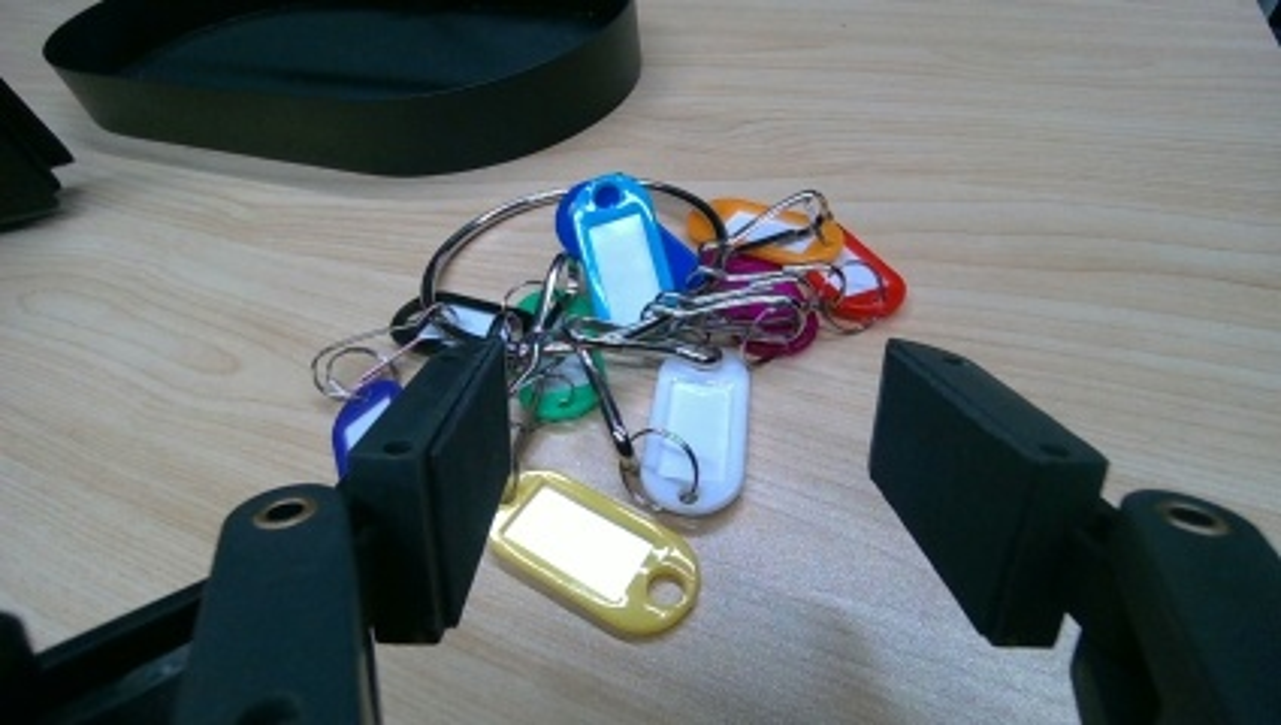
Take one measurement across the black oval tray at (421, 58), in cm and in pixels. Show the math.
Actual size ~ 24.4 cm
Edge pixels: (70, 87), (632, 87)
Size in the image = 632 - 70 = 562 px
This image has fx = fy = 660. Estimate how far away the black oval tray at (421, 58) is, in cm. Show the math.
Depth = focal length * actual size / size in the image = 660 * 24.4 / 562 = 28.7 cm
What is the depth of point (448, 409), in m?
0.077
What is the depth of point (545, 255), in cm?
20.1
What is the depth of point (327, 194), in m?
0.241
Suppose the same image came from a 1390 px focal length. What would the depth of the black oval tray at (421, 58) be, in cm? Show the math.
Depth = focal length * actual size / size in the image = 1390 * 24.4 / 562 = 60.3 cm
